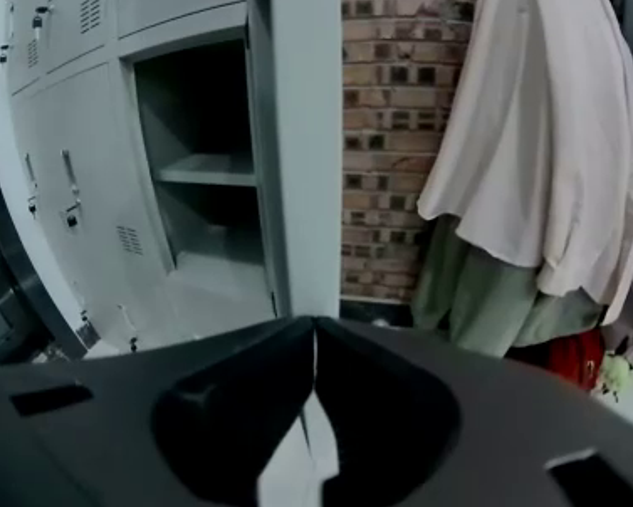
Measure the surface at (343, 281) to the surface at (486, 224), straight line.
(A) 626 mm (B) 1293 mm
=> A
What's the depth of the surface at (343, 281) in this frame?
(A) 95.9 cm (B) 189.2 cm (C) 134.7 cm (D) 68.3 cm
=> A
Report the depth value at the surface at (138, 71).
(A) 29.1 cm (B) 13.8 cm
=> A
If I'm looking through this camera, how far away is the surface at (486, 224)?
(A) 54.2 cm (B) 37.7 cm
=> B
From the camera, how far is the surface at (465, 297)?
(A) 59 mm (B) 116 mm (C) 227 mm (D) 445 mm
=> D
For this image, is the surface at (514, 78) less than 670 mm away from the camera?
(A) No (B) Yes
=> B
